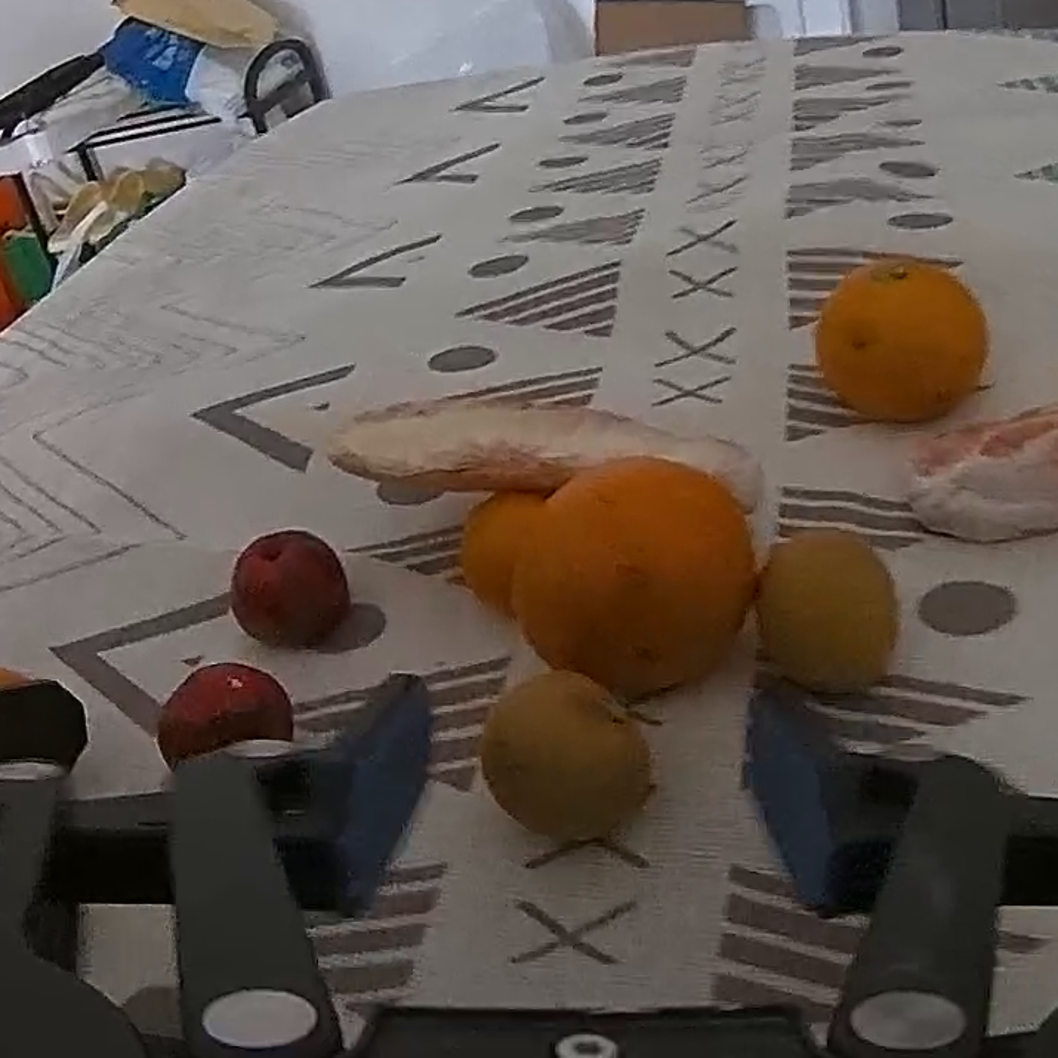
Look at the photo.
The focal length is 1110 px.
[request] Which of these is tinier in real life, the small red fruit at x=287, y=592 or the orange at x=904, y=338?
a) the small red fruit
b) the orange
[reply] a
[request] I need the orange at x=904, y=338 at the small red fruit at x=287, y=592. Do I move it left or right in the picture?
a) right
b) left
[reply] b
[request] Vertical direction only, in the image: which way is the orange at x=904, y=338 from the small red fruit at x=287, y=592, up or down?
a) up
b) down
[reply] a
